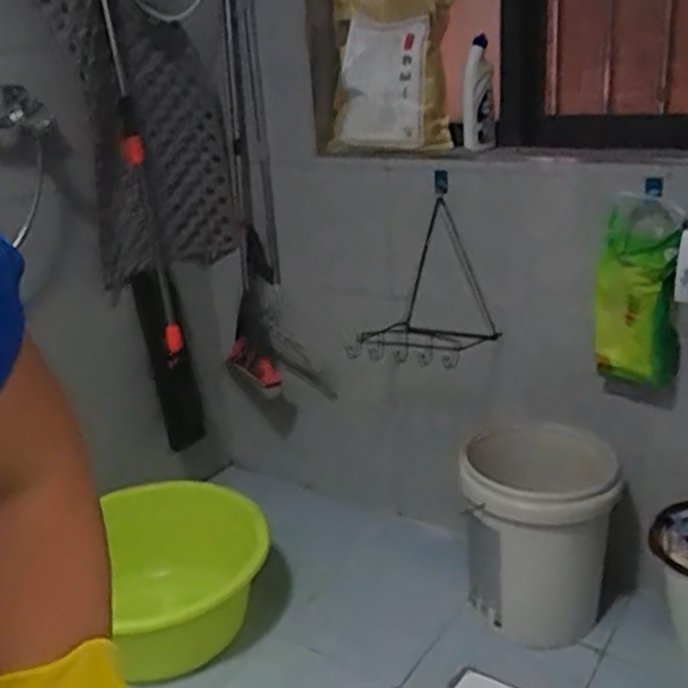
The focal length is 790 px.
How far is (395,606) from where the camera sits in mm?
1914

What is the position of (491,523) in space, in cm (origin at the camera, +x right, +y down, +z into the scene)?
(28.8, 34.9, 154.0)

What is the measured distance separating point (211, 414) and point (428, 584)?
81.5cm

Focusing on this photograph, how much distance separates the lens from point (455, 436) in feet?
5.660

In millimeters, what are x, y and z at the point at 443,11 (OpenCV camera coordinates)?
(198, -660, 1564)

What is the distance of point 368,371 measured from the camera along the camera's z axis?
73.06 inches

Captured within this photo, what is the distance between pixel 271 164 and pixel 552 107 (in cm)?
66.7

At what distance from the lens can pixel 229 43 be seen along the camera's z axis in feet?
5.980

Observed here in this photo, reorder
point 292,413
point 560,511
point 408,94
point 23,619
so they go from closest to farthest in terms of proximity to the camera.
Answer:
point 23,619 → point 560,511 → point 408,94 → point 292,413

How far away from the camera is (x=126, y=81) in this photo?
1.791m

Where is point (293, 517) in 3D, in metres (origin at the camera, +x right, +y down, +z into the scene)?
(-0.139, 0.472, 2.150)

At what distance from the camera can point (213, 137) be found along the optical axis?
76.96 inches

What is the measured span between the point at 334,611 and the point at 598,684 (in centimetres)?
64.0

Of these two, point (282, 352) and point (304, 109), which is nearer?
point (304, 109)

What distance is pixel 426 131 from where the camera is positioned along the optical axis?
1.675 meters

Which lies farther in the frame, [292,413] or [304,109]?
[292,413]

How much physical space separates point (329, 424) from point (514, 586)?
0.677 meters

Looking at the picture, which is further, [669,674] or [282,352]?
[282,352]

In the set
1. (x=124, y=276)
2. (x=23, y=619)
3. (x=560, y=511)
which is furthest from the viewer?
(x=124, y=276)

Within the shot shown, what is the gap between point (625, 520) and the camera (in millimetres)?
1546

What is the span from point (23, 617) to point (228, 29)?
167.0cm

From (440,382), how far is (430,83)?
2.048 feet

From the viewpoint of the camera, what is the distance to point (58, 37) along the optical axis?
5.335 ft
